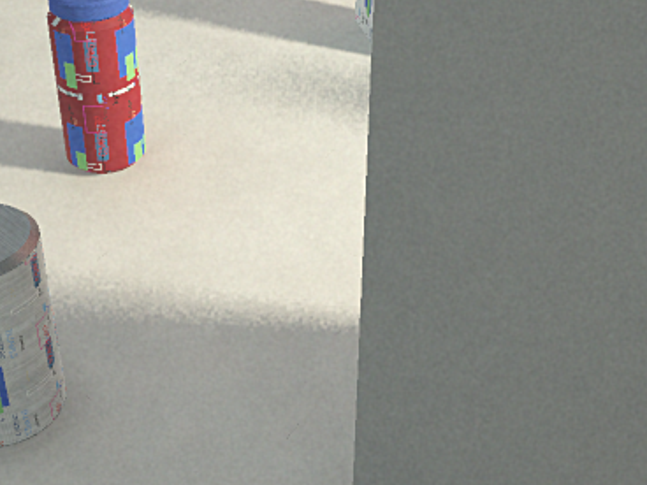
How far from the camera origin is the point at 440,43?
0.320 m

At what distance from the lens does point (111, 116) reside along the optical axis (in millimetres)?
753

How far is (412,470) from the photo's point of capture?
0.438m

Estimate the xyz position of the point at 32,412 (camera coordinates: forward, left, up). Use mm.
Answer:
(566, 156, -90)

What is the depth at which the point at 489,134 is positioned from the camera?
31.5 centimetres

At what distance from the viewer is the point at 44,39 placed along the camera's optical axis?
0.969 meters

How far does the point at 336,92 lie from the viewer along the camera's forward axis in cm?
89.5

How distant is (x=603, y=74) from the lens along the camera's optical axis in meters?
0.265

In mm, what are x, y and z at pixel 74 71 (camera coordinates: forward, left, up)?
(727, 179, 124)

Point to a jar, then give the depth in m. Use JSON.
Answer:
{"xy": [97, 72], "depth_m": 0.728}

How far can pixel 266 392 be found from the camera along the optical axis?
0.607m
